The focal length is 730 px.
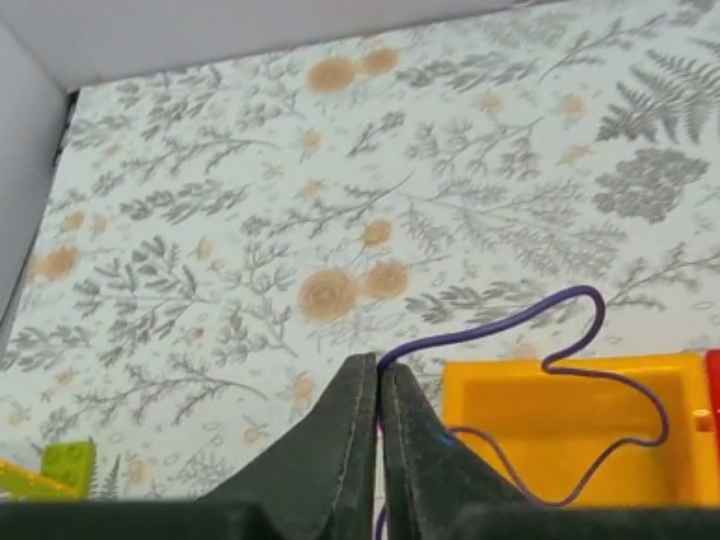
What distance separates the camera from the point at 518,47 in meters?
0.557

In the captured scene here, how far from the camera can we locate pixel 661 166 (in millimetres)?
470

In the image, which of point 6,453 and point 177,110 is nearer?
point 6,453

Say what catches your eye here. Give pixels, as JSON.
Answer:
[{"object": "purple cable", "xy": [579, 289]}]

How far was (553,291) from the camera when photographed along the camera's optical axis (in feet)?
1.461

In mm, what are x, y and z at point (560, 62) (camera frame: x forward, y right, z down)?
(538, 149, -153)

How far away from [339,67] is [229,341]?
246mm

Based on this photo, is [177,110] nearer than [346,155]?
No

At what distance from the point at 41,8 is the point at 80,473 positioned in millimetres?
376

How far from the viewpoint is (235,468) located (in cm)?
44.2

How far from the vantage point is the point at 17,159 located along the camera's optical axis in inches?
24.69

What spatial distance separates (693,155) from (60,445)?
45.1 centimetres

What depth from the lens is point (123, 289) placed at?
1.762 ft

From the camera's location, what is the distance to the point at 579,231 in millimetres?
462

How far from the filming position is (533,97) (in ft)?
1.731

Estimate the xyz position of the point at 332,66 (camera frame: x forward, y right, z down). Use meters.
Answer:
(0.599, -0.022, -0.165)

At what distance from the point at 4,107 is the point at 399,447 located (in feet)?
2.022

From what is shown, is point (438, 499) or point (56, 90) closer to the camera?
point (438, 499)
